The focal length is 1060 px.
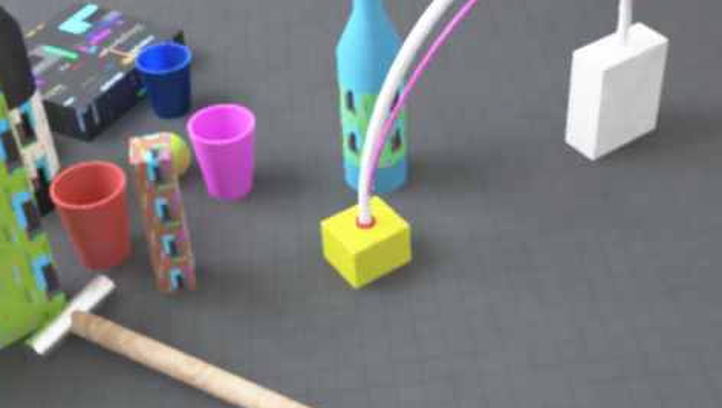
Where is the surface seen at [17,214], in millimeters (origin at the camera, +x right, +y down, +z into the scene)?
(-335, 9, 1083)

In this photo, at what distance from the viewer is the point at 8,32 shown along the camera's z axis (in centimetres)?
117.4

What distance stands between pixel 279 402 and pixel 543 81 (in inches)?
26.06

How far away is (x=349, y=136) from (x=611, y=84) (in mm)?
326

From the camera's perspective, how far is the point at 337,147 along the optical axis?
1391mm

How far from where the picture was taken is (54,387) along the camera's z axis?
1111mm

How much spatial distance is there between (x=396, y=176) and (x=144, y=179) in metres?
0.337

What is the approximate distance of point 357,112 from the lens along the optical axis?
1241 millimetres

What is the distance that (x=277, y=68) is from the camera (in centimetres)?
154.0

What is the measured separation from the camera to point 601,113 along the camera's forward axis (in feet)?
4.265

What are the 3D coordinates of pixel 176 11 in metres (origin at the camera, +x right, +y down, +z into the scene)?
(-0.285, -0.300, 1.673)

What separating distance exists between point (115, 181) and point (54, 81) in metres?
0.283

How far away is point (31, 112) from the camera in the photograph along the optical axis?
1.235m

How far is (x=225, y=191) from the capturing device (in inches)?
51.65
